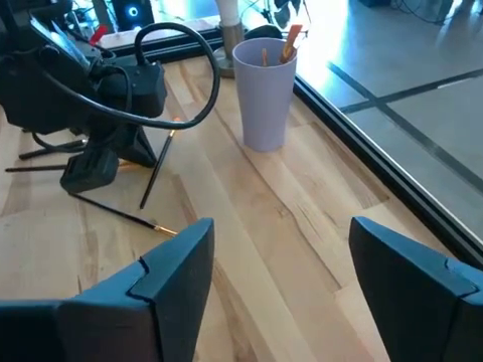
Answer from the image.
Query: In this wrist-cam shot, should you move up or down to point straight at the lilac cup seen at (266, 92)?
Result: up
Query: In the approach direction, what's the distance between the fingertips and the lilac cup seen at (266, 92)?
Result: 29.4 cm
